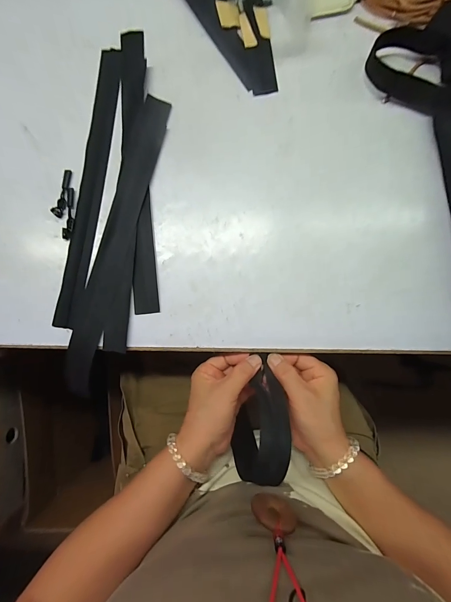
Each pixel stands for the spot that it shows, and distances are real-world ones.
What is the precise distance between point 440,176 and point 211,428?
0.37 meters

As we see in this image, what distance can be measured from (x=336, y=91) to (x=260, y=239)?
7.57 inches

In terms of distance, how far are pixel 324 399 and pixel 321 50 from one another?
1.314ft

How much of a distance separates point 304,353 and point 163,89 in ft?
1.20

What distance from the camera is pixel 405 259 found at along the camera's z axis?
0.34 meters

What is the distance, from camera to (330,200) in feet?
1.15

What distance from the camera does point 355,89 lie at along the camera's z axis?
1.158 feet

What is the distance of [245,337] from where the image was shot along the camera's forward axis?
0.34 meters

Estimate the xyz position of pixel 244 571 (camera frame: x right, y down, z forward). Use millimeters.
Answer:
(12, 179, 192)

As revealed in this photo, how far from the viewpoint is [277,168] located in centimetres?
35.2

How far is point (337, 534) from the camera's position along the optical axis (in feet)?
0.87

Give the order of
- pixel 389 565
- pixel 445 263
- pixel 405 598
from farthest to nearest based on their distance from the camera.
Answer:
pixel 445 263
pixel 389 565
pixel 405 598

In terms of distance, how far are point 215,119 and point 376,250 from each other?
248mm

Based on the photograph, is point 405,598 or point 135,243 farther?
point 135,243

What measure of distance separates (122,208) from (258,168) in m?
0.17

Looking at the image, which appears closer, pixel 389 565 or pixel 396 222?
pixel 389 565

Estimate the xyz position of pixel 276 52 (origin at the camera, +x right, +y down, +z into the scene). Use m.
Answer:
(0.059, -0.297, 0.359)

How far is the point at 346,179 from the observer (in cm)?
35.2

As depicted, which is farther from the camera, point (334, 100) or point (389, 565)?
point (334, 100)

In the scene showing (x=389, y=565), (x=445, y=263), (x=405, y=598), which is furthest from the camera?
(x=445, y=263)

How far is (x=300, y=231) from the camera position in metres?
0.34

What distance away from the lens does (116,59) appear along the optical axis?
368 millimetres

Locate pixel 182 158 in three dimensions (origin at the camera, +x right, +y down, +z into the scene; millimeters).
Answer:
(-54, -174, 358)
